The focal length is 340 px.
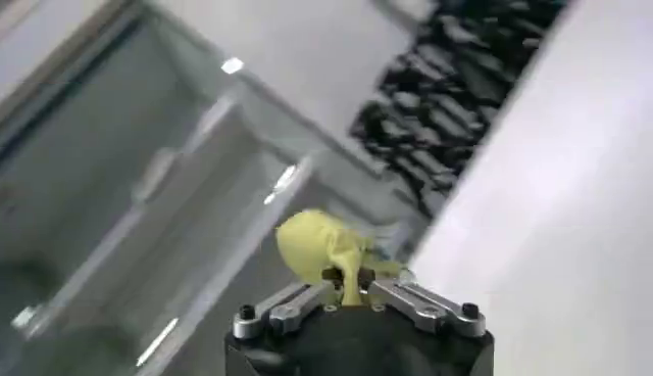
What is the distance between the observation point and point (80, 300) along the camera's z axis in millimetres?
1052

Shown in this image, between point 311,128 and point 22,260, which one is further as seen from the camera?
point 22,260

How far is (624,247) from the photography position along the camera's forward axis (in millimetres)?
244

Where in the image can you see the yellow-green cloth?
(321, 250)

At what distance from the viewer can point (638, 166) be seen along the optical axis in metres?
0.283

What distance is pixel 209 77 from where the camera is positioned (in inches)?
44.84

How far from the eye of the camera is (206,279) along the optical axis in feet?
4.429

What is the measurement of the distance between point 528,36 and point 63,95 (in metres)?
1.734

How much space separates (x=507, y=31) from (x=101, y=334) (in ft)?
6.463

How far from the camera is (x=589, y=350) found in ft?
0.716

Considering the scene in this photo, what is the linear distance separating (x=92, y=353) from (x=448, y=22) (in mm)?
1790

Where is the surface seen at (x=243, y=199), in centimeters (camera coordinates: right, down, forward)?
(-35.6, 3.1, 142.7)

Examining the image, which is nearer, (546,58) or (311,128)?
(546,58)

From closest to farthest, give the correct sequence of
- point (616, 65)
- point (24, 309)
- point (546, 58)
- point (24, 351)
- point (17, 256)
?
1. point (616, 65)
2. point (546, 58)
3. point (24, 351)
4. point (24, 309)
5. point (17, 256)

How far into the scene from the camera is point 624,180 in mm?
286

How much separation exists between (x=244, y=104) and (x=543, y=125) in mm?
916

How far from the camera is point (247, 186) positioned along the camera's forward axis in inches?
56.65

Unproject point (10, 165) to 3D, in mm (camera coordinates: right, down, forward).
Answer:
(-966, -83, 1020)
